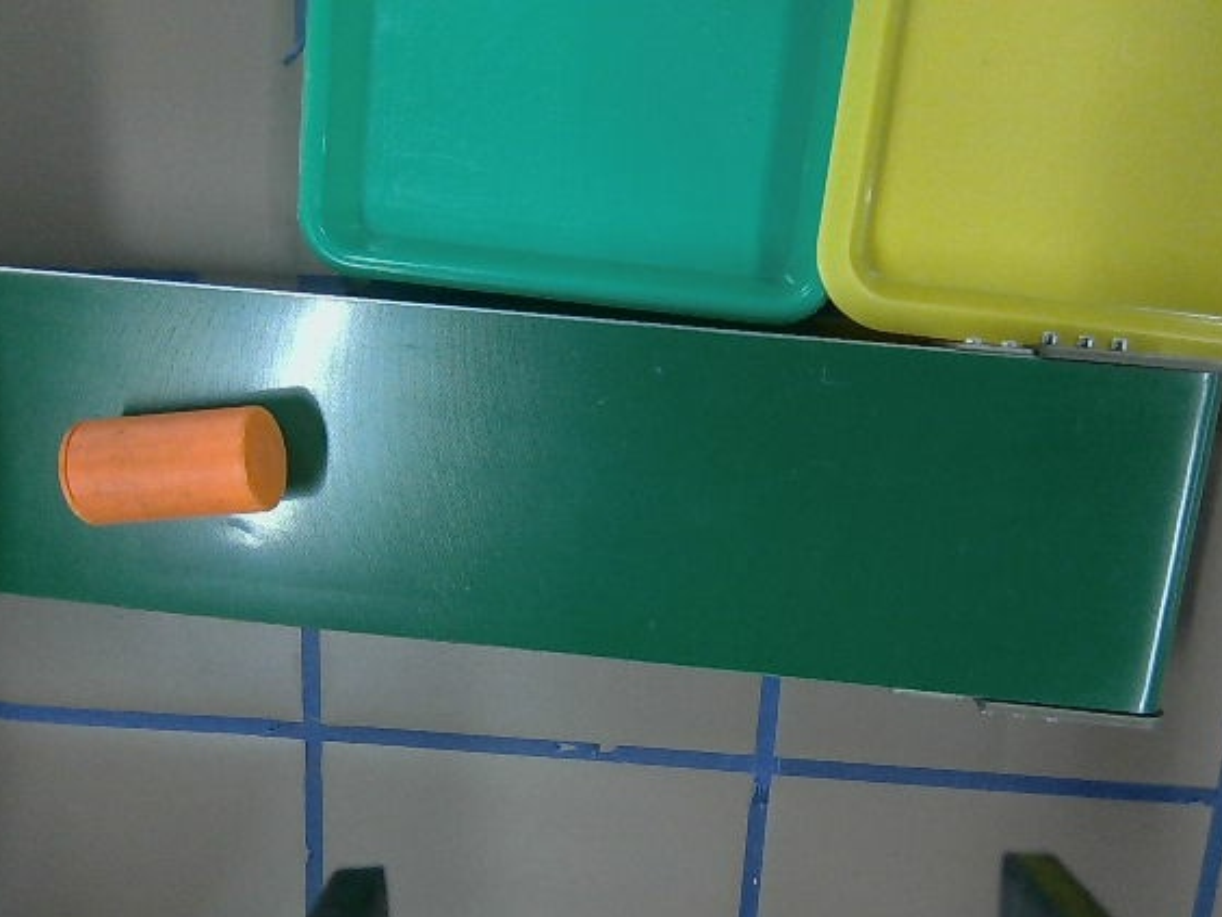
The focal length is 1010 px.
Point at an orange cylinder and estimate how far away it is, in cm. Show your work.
Position in the image: (172, 465)
Edge pixels: (59, 475), (284, 455)
Size in pixels = √((284 − 59)² + (475 − 455)²) = 226 px
Real size ≈ 9.3 cm
Distance = focal length × real size / size in pixels = 1010 × 9.3 / 226 = 41.6 cm
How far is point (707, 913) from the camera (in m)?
0.557
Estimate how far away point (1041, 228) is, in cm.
46.8
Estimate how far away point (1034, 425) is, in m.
0.419
